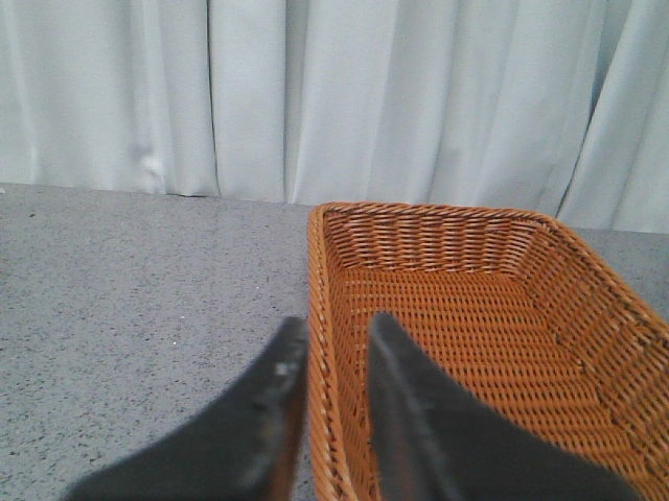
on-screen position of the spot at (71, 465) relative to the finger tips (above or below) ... Below.
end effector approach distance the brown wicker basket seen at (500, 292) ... 13 in.
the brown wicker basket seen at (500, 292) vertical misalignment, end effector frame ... Down by 6 in.
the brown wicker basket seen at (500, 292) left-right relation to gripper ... Right.
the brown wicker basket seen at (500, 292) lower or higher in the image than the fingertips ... Higher.
